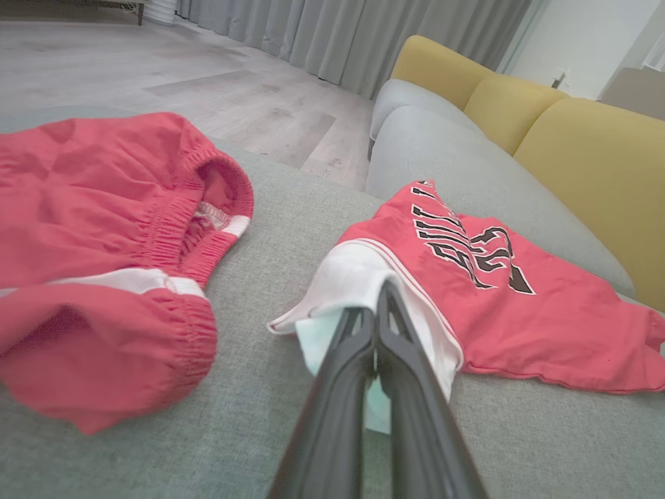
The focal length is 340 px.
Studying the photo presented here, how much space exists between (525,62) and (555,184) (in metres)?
1.97

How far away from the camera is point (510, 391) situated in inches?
7.64

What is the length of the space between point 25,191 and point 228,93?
1847 mm

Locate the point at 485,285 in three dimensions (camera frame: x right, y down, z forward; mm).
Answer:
(121, 28, 257)

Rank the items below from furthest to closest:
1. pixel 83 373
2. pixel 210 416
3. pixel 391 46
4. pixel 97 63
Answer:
pixel 391 46, pixel 97 63, pixel 210 416, pixel 83 373

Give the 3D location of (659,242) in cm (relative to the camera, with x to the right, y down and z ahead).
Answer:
(72.2, -1.7, 65.5)

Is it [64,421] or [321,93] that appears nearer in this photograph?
[64,421]

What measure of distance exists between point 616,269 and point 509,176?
1.114ft

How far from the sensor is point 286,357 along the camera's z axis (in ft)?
0.56

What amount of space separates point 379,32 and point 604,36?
197.4 centimetres

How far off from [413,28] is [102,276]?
361.6 cm

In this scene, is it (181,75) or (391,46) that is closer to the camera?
(181,75)

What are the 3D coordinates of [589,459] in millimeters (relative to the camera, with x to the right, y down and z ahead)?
(148, 122, 170)

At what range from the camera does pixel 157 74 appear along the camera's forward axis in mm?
1700

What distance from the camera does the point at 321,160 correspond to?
1519mm

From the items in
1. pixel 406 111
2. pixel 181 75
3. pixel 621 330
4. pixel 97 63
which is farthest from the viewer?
pixel 181 75

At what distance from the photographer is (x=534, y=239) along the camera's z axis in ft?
1.94

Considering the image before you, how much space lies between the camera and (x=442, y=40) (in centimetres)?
303.9

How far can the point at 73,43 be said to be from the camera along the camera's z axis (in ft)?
5.41

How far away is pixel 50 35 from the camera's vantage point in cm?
162.6

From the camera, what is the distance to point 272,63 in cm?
304.1

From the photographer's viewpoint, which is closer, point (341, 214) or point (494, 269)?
point (494, 269)

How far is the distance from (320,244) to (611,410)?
0.786 feet
